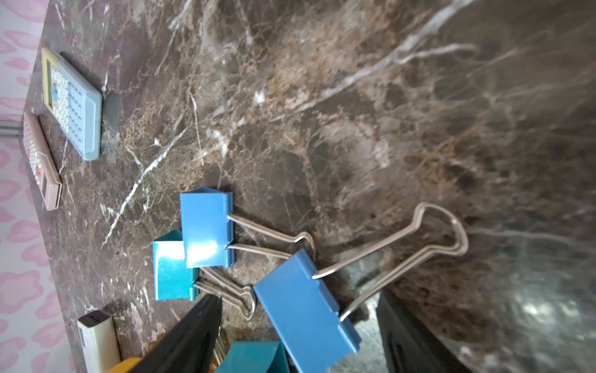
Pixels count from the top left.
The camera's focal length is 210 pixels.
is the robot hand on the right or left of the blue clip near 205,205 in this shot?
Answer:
Right
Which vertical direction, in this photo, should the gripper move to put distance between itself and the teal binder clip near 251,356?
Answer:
Up
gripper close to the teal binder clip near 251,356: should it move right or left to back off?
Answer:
Right
